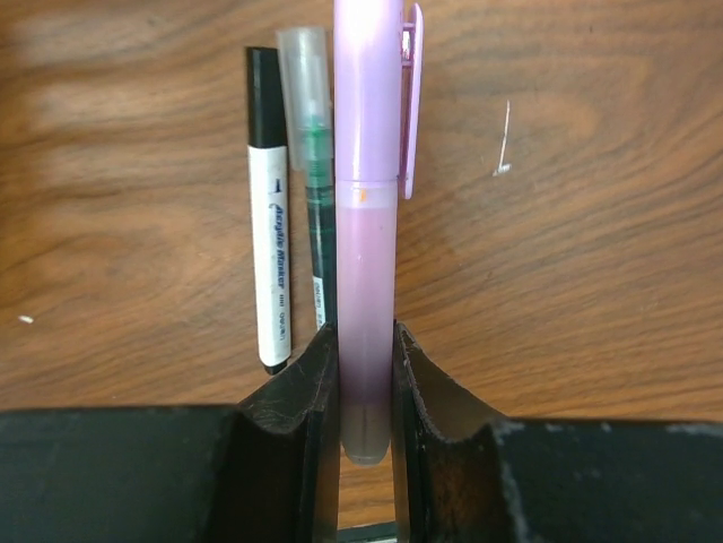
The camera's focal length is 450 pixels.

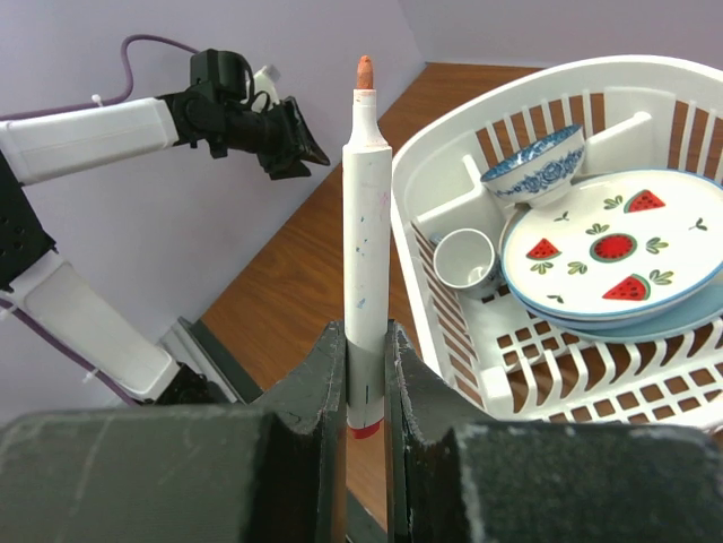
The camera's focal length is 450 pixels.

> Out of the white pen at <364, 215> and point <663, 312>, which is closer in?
white pen at <364, 215>
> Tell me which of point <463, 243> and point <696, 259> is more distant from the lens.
point <463, 243>
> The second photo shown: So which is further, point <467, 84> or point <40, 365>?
point <467, 84>
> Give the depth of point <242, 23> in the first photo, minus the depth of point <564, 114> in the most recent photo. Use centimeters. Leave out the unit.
-37.1
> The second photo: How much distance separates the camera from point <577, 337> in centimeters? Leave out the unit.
47.2
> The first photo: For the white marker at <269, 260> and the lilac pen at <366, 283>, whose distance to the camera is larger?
white marker
